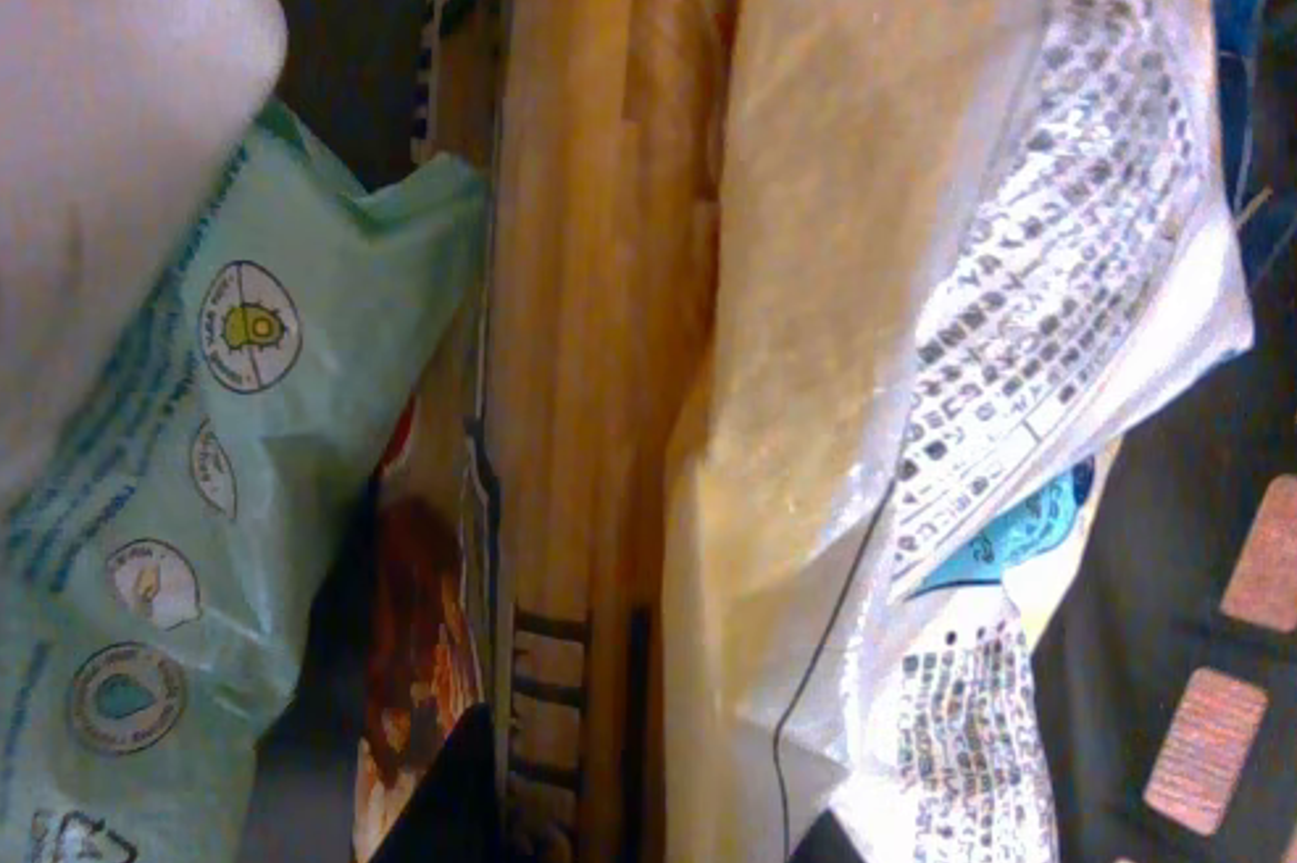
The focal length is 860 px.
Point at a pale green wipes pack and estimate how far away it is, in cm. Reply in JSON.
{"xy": [174, 527], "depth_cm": 10.0}
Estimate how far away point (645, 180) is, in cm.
7.3
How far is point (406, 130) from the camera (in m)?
0.123
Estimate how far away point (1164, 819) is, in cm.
14.0
